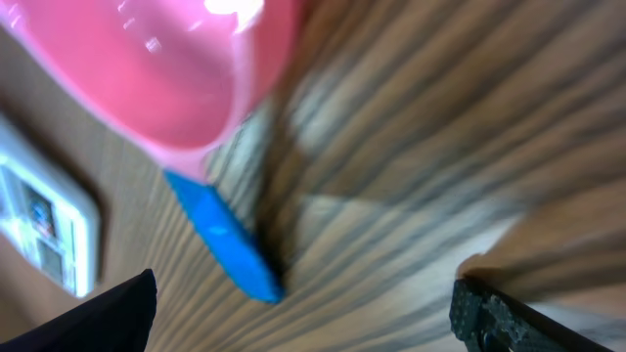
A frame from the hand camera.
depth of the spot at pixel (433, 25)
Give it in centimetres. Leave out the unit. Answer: 6.8
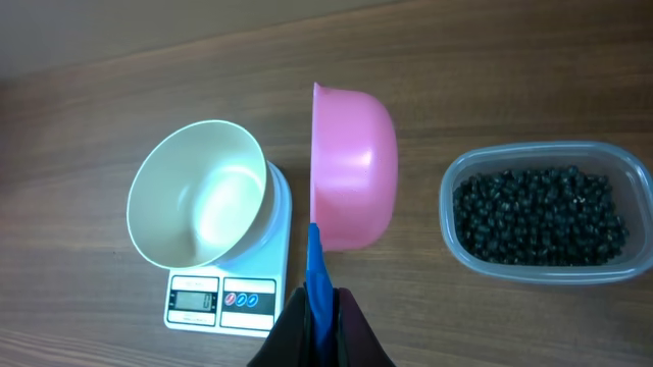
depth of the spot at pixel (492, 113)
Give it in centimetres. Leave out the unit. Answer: 39.4
